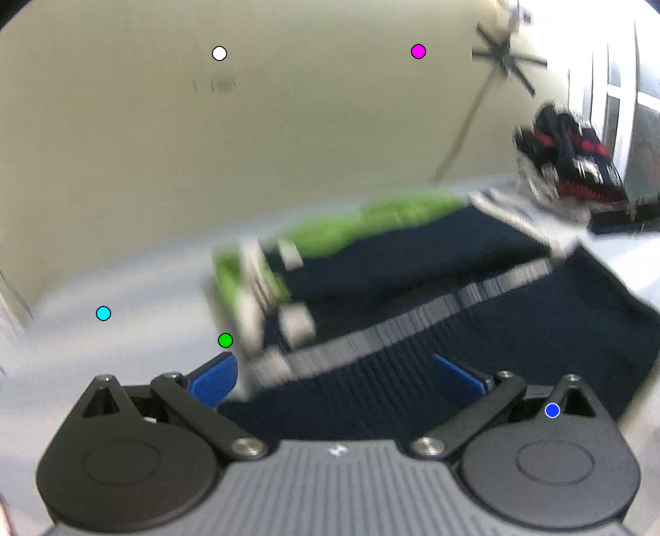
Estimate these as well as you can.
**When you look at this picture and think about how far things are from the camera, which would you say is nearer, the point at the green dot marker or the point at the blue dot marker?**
the point at the blue dot marker

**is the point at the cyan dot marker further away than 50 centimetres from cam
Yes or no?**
no

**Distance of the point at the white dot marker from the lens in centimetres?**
About 34.4 centimetres.

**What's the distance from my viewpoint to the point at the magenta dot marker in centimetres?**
Roughly 41.4 centimetres.

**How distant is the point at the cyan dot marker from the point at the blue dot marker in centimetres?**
Best guess: 47.3 centimetres.

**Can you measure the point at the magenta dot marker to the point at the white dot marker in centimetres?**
Roughly 33.7 centimetres.

